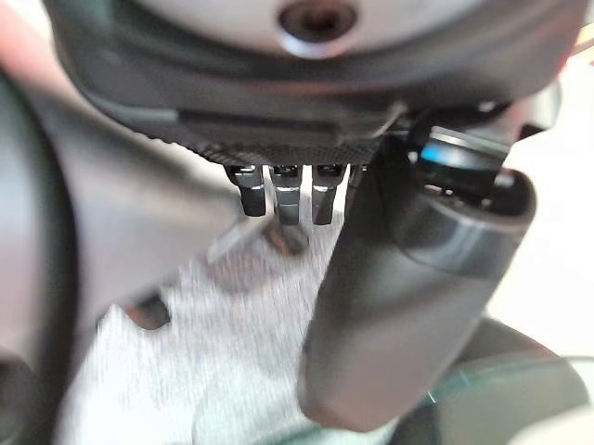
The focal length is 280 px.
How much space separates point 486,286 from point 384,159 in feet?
0.120

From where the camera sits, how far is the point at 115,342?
0.558 metres

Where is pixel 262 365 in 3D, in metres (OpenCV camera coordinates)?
(-0.098, 0.270, 0.589)

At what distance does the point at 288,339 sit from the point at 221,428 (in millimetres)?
246

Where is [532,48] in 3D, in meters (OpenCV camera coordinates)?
(0.034, -0.028, 0.043)

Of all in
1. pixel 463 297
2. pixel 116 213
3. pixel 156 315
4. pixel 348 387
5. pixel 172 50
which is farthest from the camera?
pixel 156 315

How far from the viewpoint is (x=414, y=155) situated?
0.061 metres

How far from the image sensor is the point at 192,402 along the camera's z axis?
23.31 inches

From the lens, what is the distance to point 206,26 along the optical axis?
0.137 feet

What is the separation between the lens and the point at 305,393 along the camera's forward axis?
103 millimetres

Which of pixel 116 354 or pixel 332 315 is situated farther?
pixel 116 354

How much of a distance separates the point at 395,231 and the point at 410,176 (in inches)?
0.48

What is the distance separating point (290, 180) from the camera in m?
0.150

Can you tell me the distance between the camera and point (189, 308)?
54.9 centimetres

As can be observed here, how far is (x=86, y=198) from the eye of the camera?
14.1 cm

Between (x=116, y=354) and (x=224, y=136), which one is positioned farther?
(x=116, y=354)

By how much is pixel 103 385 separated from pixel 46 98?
0.650m

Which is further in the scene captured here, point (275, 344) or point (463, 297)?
point (275, 344)

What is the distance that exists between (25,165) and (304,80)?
0.144m

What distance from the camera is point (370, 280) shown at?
7.0cm

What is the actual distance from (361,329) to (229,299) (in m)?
0.516

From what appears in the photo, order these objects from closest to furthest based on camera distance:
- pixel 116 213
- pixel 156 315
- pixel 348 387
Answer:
pixel 348 387, pixel 116 213, pixel 156 315

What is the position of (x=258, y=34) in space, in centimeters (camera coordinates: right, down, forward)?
(-0.8, -3.0, 4.3)
